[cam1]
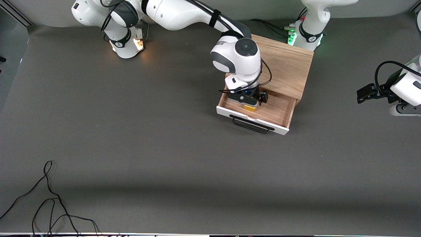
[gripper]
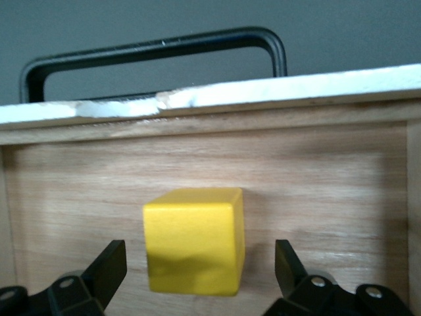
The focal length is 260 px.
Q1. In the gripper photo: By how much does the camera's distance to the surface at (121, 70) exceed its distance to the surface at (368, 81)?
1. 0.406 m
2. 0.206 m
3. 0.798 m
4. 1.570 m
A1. 2. 0.206 m

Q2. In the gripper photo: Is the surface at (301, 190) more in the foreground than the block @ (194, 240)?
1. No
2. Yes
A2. 1. No

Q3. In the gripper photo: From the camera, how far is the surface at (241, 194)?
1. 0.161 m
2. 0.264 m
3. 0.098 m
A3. 1. 0.161 m

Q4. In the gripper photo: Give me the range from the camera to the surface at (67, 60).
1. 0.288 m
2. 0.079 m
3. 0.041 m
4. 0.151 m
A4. 4. 0.151 m

